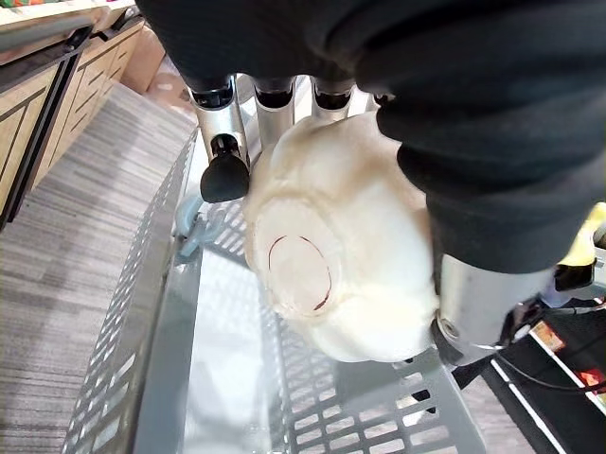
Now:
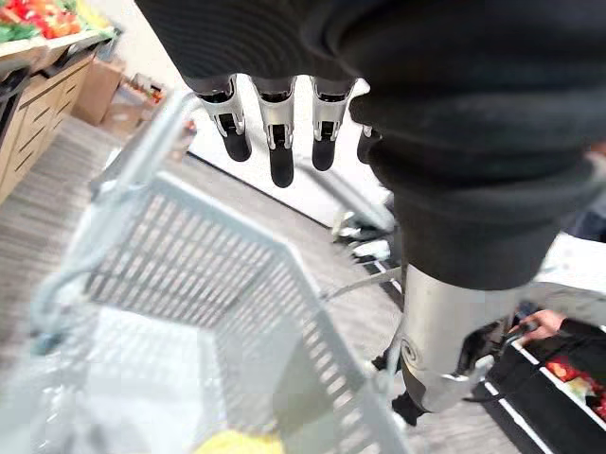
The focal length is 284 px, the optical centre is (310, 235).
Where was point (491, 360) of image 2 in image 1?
moved
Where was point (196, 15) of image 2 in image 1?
on the gripper
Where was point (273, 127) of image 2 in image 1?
moved
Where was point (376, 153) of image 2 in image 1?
on the gripper
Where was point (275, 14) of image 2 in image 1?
on the gripper
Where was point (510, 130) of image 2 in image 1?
on the gripper
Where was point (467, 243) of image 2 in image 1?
on the gripper
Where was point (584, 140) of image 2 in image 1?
on the gripper
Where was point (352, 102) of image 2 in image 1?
on the gripper
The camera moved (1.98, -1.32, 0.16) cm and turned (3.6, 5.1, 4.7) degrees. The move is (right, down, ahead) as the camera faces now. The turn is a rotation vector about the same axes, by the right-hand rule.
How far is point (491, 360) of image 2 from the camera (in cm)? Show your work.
Same point in image 1: it moved, so can't triangulate
Estimated depth ≈ 11.1 cm
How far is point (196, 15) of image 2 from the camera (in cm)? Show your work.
Same point in image 1: it moves with the camera, so can't triangulate
Estimated depth ≈ 6.7 cm
